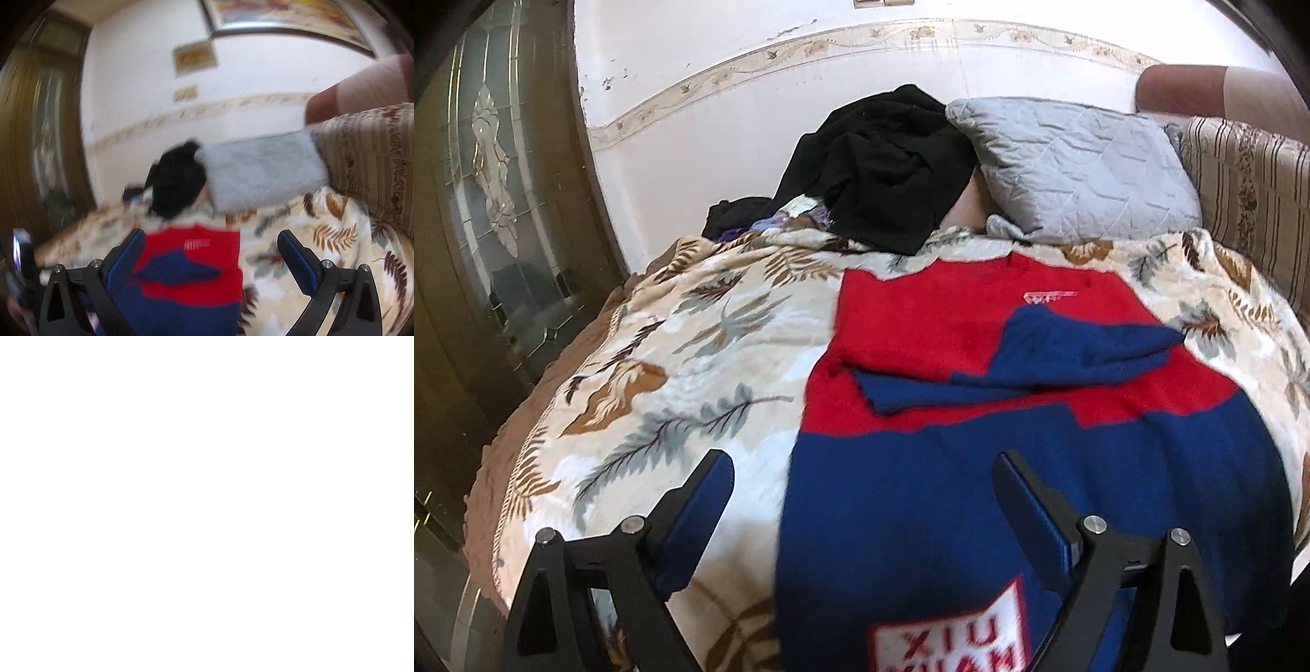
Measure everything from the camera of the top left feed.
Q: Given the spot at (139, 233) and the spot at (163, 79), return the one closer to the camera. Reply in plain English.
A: I'd say the spot at (139, 233).
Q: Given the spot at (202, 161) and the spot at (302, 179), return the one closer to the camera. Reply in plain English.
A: I'd say the spot at (302, 179).
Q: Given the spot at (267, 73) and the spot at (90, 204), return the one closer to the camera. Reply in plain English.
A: I'd say the spot at (267, 73).
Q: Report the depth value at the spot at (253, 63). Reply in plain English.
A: It's roughly 34.6 in from the lens.
